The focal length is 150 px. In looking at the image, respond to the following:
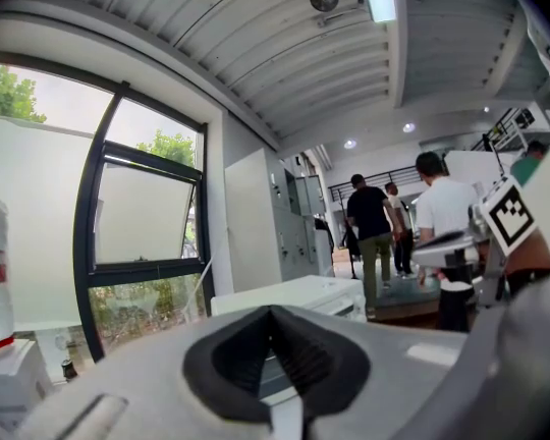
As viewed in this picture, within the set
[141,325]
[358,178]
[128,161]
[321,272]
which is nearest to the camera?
[141,325]

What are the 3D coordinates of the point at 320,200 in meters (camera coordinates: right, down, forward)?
(0.433, -0.192, 1.450)

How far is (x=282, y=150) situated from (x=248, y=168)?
143.3 centimetres

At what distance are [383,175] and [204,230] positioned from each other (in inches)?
285.68

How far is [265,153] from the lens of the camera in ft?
3.437

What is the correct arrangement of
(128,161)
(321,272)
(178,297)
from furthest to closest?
(321,272) → (178,297) → (128,161)

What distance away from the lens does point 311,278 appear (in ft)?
1.871

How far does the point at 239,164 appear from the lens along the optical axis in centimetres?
113.6

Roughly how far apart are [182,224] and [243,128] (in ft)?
4.264

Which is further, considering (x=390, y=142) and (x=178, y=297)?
(x=390, y=142)

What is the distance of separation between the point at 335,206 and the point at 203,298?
679.3 centimetres

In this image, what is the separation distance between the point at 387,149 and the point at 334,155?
239.1 cm

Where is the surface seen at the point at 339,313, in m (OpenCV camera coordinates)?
(0.148, 0.207, 0.299)

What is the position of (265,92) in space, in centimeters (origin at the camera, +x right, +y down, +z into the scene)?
(-9.1, -146.5, 149.2)

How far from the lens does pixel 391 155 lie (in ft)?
18.370

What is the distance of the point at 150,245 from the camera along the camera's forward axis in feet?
3.058

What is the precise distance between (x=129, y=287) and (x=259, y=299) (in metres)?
0.954

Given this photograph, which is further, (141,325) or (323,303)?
(141,325)

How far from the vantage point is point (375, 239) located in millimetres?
1619

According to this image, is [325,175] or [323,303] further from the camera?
[325,175]

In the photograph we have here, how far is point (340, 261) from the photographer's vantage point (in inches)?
192.06

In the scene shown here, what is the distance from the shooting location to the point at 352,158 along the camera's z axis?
6.471 m

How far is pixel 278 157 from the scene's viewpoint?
2424 mm
